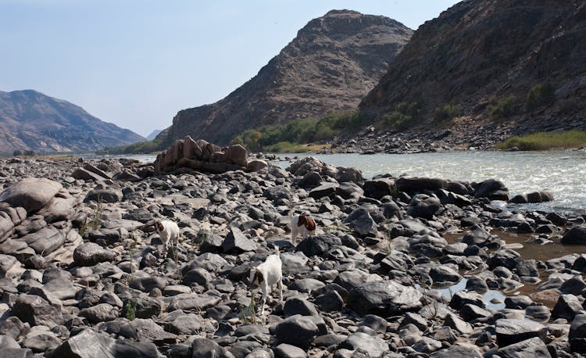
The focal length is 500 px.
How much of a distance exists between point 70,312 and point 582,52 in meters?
60.5

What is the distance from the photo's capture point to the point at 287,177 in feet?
77.4

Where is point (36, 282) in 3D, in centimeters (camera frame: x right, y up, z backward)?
(-351, -141, -685)

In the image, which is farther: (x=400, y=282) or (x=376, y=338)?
(x=400, y=282)

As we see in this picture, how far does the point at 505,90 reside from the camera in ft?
201

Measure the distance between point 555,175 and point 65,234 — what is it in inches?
761

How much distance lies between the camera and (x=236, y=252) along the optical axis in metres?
9.32

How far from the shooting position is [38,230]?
30.0 feet

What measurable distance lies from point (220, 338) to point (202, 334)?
40 centimetres

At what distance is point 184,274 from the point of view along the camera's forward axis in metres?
7.73

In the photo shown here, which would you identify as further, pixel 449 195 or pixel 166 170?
pixel 166 170

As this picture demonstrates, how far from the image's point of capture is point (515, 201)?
630 inches

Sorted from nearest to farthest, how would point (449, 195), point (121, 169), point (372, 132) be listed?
point (449, 195), point (121, 169), point (372, 132)

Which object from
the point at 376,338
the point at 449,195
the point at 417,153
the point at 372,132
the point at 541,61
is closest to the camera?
the point at 376,338

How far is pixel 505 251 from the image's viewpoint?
9445 mm

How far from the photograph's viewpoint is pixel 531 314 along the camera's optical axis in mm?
6281

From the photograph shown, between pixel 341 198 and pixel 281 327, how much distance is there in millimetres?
11390

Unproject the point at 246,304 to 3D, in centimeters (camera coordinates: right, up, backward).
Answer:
(-60, -162, -649)

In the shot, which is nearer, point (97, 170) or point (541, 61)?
point (97, 170)

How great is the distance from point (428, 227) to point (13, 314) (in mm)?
9562

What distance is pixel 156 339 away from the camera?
205 inches

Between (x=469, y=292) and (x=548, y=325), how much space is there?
51.5 inches

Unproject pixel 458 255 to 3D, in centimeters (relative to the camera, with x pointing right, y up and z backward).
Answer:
(311, -145, -943)
